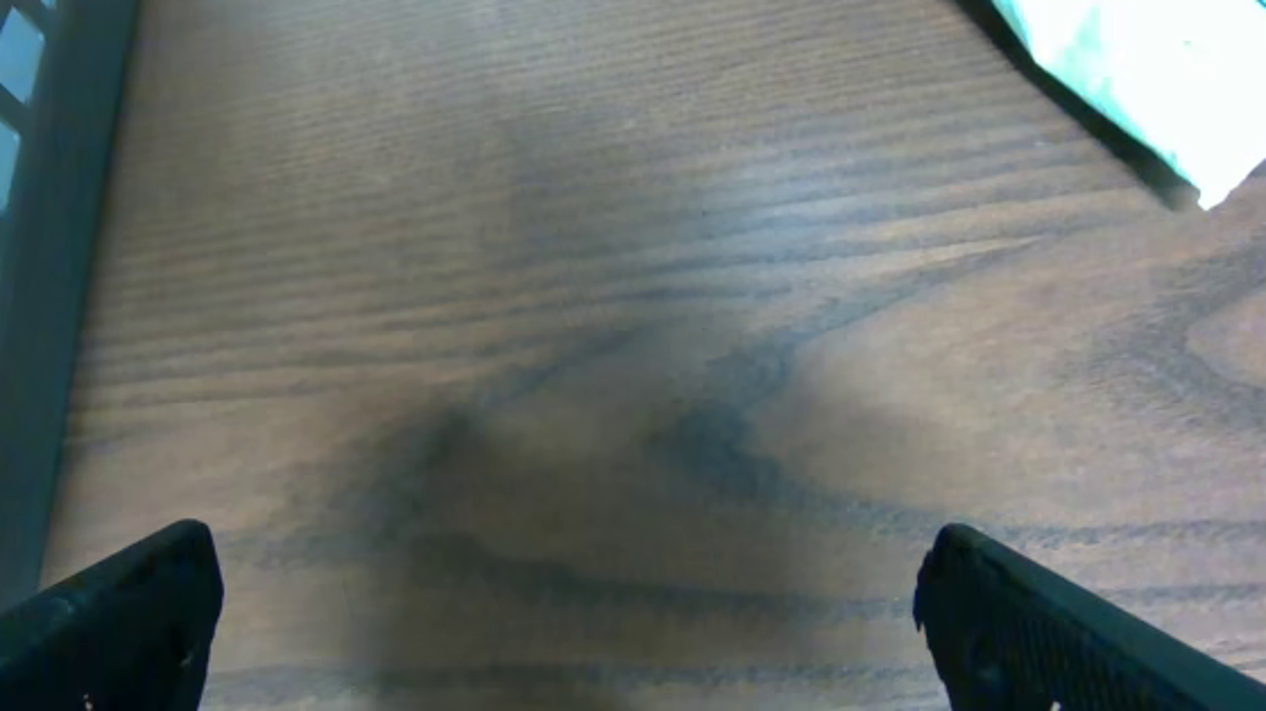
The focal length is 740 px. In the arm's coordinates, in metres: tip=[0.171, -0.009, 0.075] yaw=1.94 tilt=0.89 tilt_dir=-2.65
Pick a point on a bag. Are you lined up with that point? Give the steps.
Bag: pixel (1124, 10)
Going straight down, the gripper lands at: (609, 596)
Error right in the image ≈ 0.133 m
Error up in the image ≈ 0.133 m
Image right, in the arm's axes = (cos(yaw), sin(yaw)) = (cos(1.94), sin(1.94)) = (-0.361, 0.933)
Image up, in the arm's axes = (-sin(yaw), cos(yaw)) = (-0.933, -0.361)
Move = error right * image right + error up * image up = 0.133 * (-0.361, 0.933) + 0.133 * (-0.933, -0.361) = (-0.172, 0.076) m
New position = tip + move = (0.171, -0.009) + (-0.172, 0.076) = (-0.001, 0.067) m
Distance to move = sqrt((-0.172)^2 + 0.076^2) = 0.188 m
Lined up (within 0.02 m)? 0.188 >= 0.02, so no
